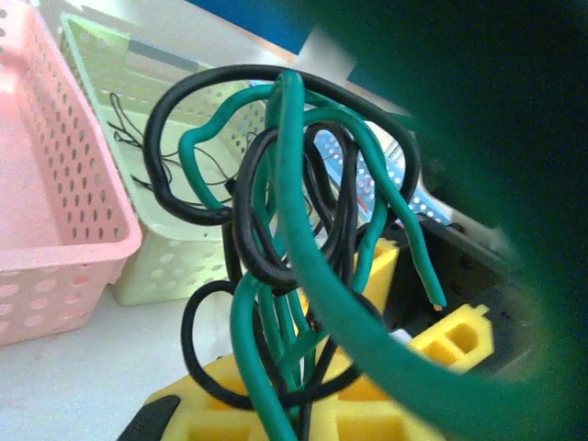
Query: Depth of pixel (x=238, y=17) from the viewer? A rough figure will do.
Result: It's about 49 centimetres away.
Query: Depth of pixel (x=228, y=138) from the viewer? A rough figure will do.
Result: It's about 48 centimetres away.
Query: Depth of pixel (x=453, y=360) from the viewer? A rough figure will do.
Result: It's about 12 centimetres away.
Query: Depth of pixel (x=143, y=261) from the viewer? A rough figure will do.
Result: It's about 22 centimetres away.
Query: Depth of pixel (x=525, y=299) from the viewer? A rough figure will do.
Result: It's about 14 centimetres away.
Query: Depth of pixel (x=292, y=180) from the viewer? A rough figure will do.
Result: It's about 5 centimetres away.
